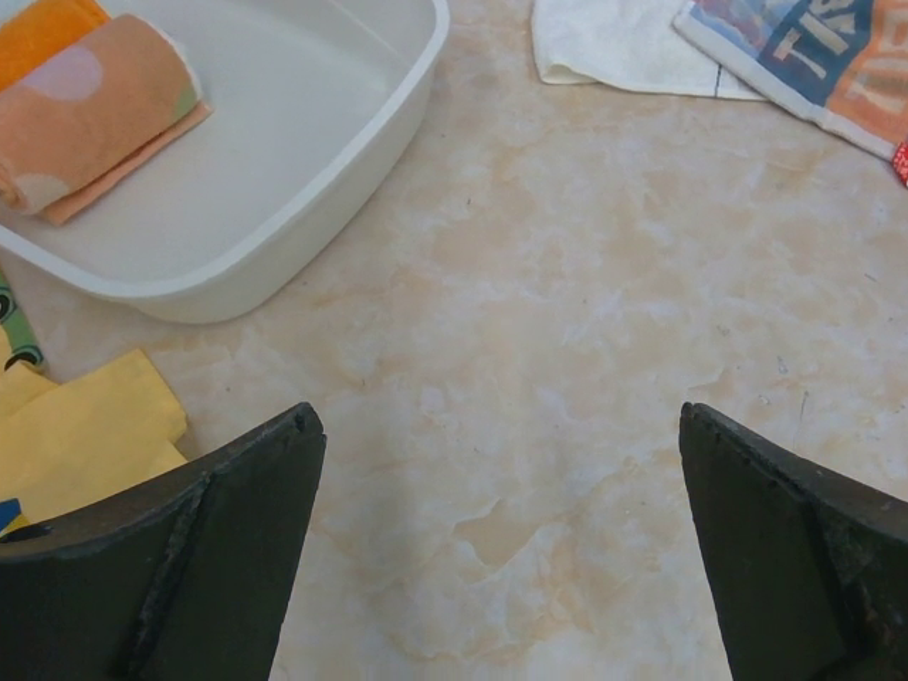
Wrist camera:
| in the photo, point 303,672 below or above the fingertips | below |
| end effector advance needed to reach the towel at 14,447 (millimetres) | 82 |
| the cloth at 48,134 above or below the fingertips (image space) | above |
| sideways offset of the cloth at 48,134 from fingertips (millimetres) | left: 257 |
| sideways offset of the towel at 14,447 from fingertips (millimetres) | left: 257 |
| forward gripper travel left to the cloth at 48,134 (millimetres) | 231 |
